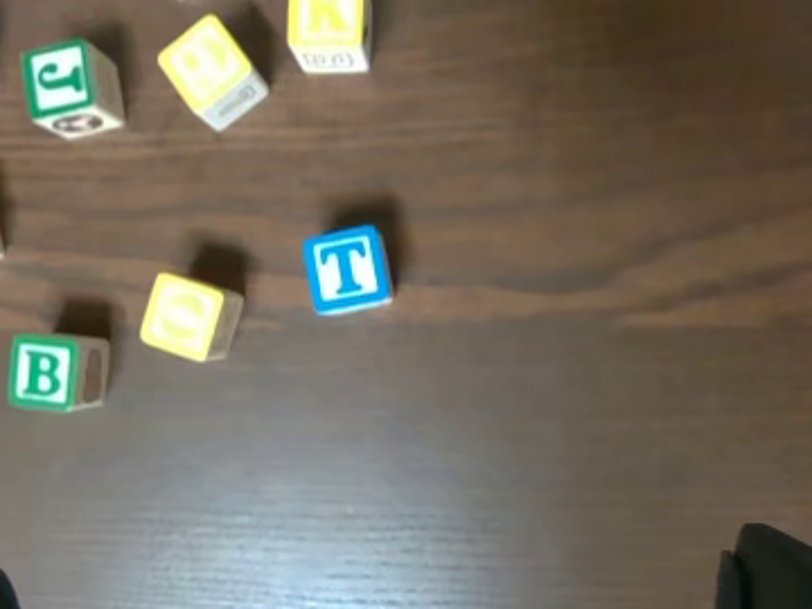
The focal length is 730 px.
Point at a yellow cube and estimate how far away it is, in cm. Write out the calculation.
Location: (188, 312)
Endpoints: (147, 305), (233, 333)
Apparent span = sqrt((233 - 147)^2 + (333 - 305)^2) = 90 px
True span: about 3.7 cm
Distance = focal length * true span / apparent span = 730 * 3.7 / 90 = 30.0 cm
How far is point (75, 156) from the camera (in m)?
0.337
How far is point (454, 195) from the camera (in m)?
0.313
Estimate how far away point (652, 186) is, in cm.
30.1
